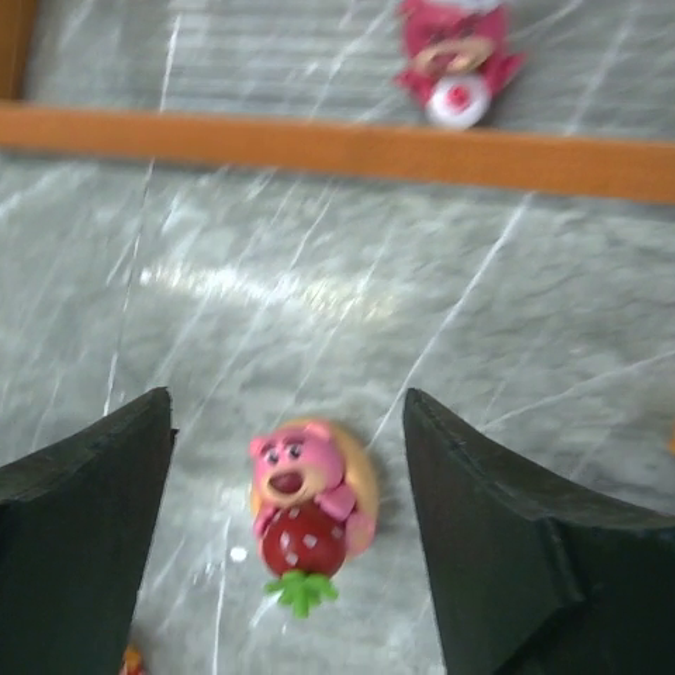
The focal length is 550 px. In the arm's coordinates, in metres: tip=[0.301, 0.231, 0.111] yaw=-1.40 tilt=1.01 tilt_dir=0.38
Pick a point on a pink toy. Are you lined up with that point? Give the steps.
Pink toy: at (461, 63)
Going straight down, the gripper lands at: (367, 398)
Error right in the image: about 0.047 m
Error up in the image: about 0.119 m
Image right, in the arm's axes = (cos(yaw), sin(yaw)) = (cos(-1.40), sin(-1.40)) = (0.170, -0.985)
Image up, in the arm's axes = (-sin(yaw), cos(yaw)) = (0.985, 0.170)
Move = error right * image right + error up * image up = 0.047 * (0.170, -0.985) + 0.119 * (0.985, 0.170) = (0.125, -0.026) m
New position = tip + move = (0.301, 0.231) + (0.125, -0.026) = (0.426, 0.205) m
Length of the move = sqrt(0.125^2 + (-0.026)^2) = 0.128 m
Lined up (within 0.02 m)? 0.128 >= 0.02, so no
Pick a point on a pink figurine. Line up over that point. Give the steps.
Pink figurine: at (310, 460)
Going straight down, the gripper lands at: (367, 398)
Error right in the image: about -0.015 m
Error up in the image: about -0.024 m
Image right, in the arm's axes = (cos(yaw), sin(yaw)) = (cos(-1.40), sin(-1.40)) = (0.170, -0.985)
Image up, in the arm's axes = (-sin(yaw), cos(yaw)) = (0.985, 0.170)
Move = error right * image right + error up * image up = -0.015 * (0.170, -0.985) + (-0.024) * (0.985, 0.170) = (-0.026, 0.011) m
New position = tip + move = (0.301, 0.231) + (-0.026, 0.011) = (0.275, 0.242) m
Length of the move = sqrt((-0.026)^2 + 0.011^2) = 0.028 m
Lined up already (within 0.02 m)? 0.028 >= 0.02, so no
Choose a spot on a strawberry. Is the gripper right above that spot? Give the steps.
Strawberry: at (303, 542)
Going straight down, the gripper lands at: (367, 398)
Error right in the image: about -0.013 m
Error up in the image: about -0.050 m
Image right, in the arm's axes = (cos(yaw), sin(yaw)) = (cos(-1.40), sin(-1.40)) = (0.170, -0.985)
Image up, in the arm's axes = (-sin(yaw), cos(yaw)) = (0.985, 0.170)
Move = error right * image right + error up * image up = -0.013 * (0.170, -0.985) + (-0.050) * (0.985, 0.170) = (-0.051, 0.004) m
New position = tip + move = (0.301, 0.231) + (-0.051, 0.004) = (0.250, 0.235) m
Length of the move = sqrt((-0.051)^2 + 0.004^2) = 0.051 m
Lined up (within 0.02 m)? 0.051 >= 0.02, so no
